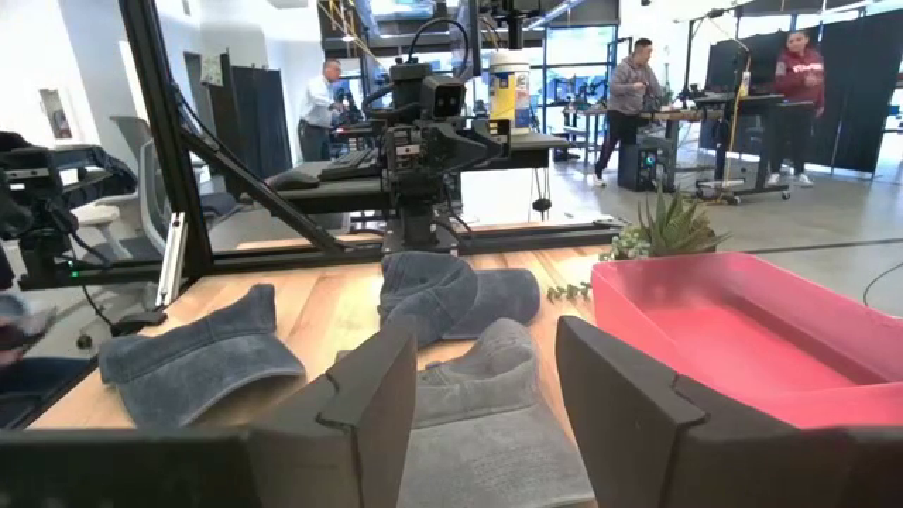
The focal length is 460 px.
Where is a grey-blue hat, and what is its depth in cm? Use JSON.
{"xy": [443, 294], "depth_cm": 49.4}
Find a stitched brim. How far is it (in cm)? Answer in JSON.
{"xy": [167, 395], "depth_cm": 39.2}
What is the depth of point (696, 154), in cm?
463.3
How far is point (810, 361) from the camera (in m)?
0.419
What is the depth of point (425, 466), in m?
0.327
